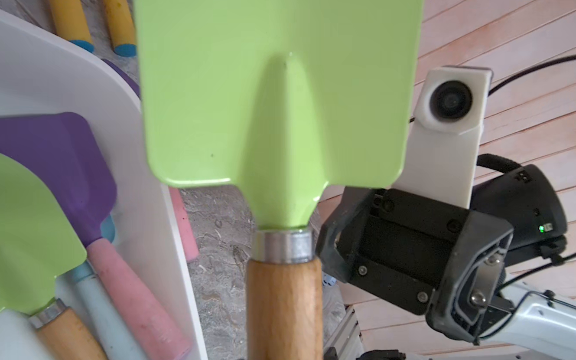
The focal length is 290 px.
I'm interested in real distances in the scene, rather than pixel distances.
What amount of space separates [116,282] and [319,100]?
198 mm

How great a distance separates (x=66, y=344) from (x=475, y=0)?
88.3 centimetres

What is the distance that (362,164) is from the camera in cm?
7.8

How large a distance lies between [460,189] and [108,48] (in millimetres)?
346

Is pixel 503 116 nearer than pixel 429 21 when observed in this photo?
Yes

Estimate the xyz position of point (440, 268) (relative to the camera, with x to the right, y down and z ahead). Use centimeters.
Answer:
(9.1, 5.0, 16.9)

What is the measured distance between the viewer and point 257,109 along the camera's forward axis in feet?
0.24

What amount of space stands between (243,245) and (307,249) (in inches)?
13.83

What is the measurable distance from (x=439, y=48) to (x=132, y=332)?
786 millimetres

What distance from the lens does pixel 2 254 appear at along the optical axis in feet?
0.56

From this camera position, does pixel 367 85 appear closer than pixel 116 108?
Yes

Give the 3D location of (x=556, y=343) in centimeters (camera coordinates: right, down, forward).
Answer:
(27.3, 15.6, 28.2)

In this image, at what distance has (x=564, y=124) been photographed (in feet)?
1.97

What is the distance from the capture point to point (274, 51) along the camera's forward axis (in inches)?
2.90

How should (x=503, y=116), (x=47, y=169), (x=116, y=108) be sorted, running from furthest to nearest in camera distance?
(x=503, y=116)
(x=116, y=108)
(x=47, y=169)

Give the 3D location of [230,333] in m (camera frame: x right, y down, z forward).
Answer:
(-0.068, 0.171, 0.332)

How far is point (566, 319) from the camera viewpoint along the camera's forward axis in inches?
10.95

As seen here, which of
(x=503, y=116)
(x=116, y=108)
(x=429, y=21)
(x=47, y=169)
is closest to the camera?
(x=47, y=169)

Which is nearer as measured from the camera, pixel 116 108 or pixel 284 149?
pixel 284 149

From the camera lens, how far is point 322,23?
0.07 meters

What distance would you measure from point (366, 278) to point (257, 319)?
13.3 cm

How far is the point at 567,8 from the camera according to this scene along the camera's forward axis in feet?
2.00

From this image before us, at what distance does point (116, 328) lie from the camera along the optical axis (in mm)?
193
